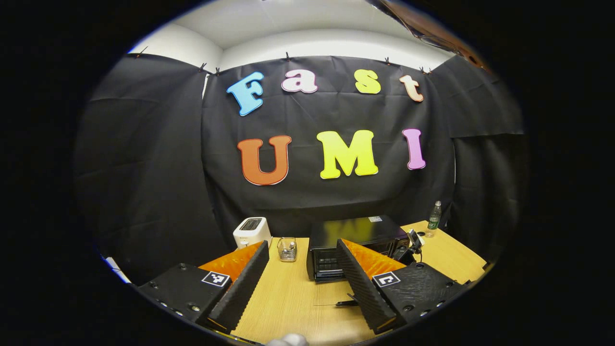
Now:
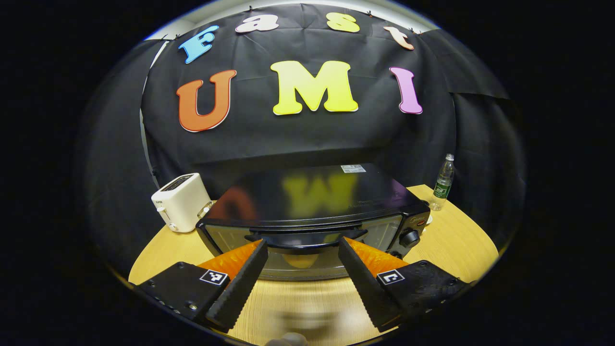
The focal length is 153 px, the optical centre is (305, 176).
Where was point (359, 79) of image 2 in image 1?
[379, 145]
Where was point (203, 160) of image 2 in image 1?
[265, 207]
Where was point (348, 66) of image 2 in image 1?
[372, 134]
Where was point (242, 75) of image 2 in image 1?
[296, 141]
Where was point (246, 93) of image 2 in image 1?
[299, 158]
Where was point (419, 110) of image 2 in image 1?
[422, 165]
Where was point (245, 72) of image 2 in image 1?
[297, 138]
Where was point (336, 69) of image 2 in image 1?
[363, 138]
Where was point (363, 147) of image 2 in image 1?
[381, 199]
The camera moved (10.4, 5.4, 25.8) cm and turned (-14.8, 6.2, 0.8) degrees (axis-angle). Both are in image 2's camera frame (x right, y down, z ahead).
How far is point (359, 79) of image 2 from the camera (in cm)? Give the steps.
Match in image 1: (379, 145)
Lens distortion: too large to triangulate
Depth by eye ≈ 45.2 cm
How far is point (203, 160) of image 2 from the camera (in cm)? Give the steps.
Match in image 1: (265, 207)
Lens distortion: too large to triangulate
Depth by eye ≈ 49.7 cm
